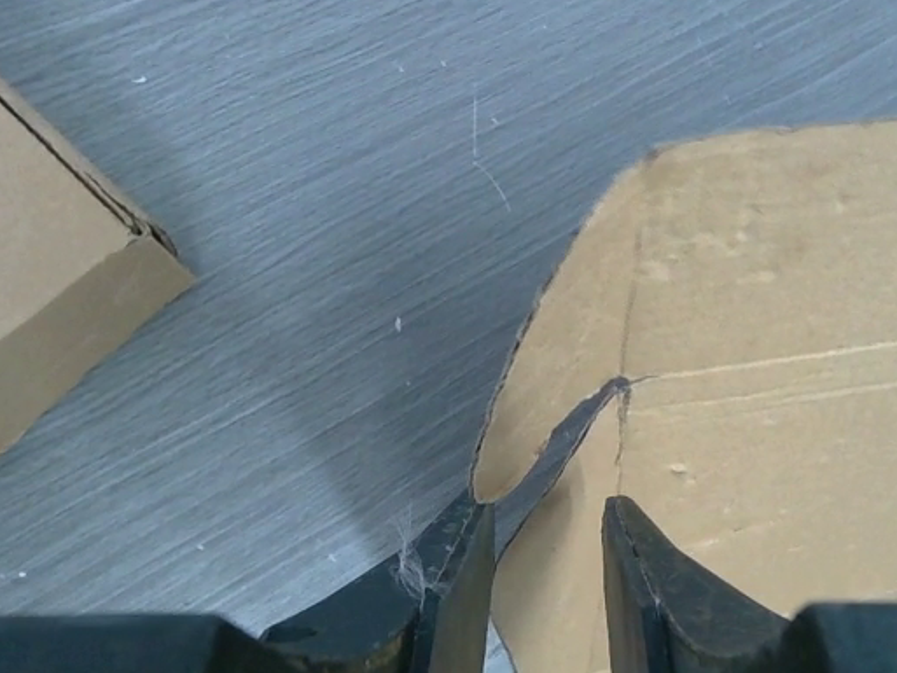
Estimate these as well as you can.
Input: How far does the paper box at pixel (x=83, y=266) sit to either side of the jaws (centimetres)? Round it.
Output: Left by 16 centimetres.
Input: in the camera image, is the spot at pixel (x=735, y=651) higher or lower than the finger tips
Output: Lower.
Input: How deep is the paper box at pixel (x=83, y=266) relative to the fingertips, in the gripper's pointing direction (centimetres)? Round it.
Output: Approx. 10 centimetres.
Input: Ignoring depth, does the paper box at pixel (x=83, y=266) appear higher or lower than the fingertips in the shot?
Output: Higher.
